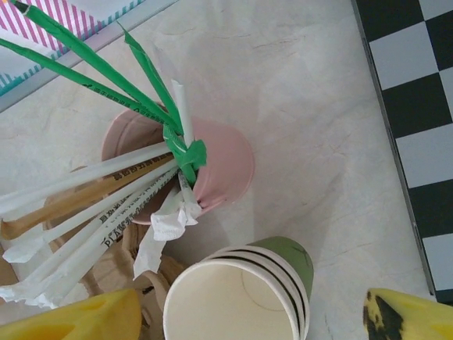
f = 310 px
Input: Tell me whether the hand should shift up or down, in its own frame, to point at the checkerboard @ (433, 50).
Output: Up.
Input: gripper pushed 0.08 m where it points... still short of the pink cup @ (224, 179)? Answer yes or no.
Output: Yes.
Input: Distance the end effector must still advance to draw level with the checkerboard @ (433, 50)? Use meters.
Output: 0.182 m.
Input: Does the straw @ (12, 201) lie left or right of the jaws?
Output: Left.
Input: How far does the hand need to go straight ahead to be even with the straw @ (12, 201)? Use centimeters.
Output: 12.1 cm.
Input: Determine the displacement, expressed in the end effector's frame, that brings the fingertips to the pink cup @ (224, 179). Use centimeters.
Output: Left 2.1 cm, down 3.6 cm, forward 16.9 cm.
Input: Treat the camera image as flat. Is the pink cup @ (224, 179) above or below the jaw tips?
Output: Above.
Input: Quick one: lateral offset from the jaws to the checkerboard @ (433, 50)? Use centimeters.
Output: Right 13.7 cm.
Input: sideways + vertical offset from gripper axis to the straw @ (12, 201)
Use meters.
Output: Left 0.168 m, down 0.031 m.
